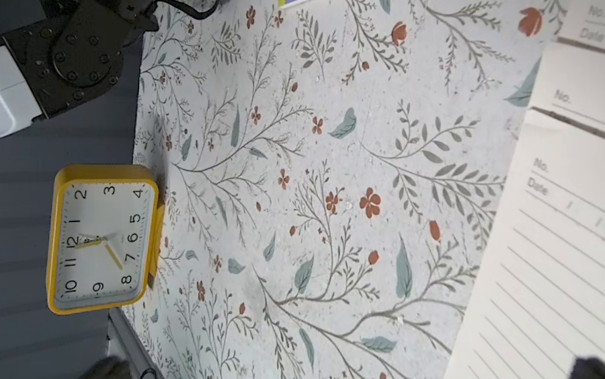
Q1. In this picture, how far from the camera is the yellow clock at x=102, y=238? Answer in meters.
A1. 0.535 meters.

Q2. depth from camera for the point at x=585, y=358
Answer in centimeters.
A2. Estimated at 9.0 centimeters.

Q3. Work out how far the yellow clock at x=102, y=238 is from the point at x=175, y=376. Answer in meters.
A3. 0.158 meters or so.

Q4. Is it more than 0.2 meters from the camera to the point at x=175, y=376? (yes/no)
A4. yes

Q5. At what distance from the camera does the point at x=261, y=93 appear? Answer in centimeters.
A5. I'd say 36.8 centimeters.

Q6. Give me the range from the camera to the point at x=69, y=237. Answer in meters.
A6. It's about 0.518 meters away.

